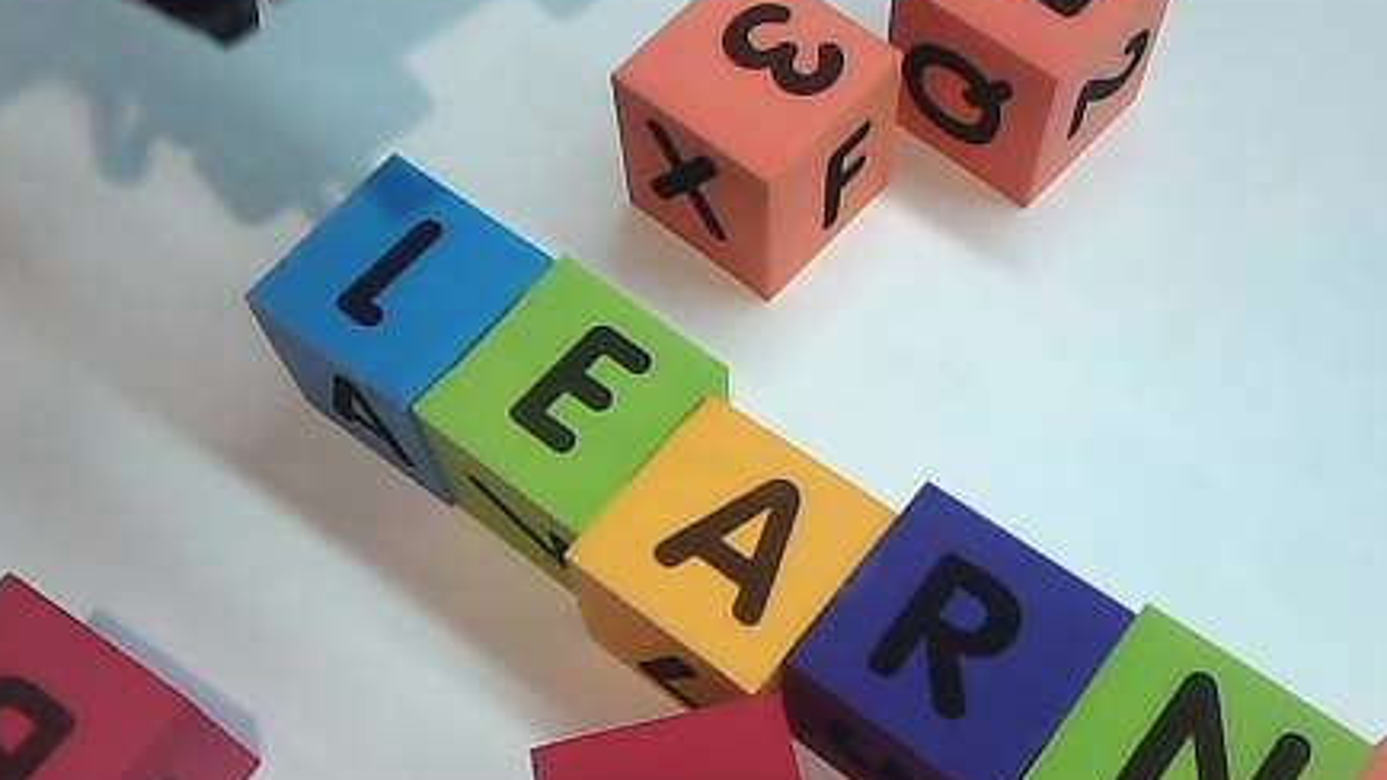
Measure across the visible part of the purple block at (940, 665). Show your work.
Actual size ≈ 4.9 cm
Edge pixels: (839, 598), (1050, 738)
Size in pixels = √((1050 − 839)² + (738 − 598)²) = 253 px
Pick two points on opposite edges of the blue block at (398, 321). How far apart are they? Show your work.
Actual size ≈ 6.5 cm
Edge pixels: (332, 421), (474, 208)
Size in pixels = √((474 − 332)² + (421 − 208)²) = 256 px
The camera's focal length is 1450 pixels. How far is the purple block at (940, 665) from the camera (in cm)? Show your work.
Depth = focal length × actual size ÷ size in pixels = 1450 × 4.9 ÷ 253 = 28.1 cm
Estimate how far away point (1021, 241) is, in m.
0.387
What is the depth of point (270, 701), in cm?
34.2
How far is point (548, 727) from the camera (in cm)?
33.7
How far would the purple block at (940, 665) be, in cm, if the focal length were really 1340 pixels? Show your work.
Depth = focal length × actual size ÷ size in pixels = 1340 × 4.9 ÷ 253 = 26.0 cm
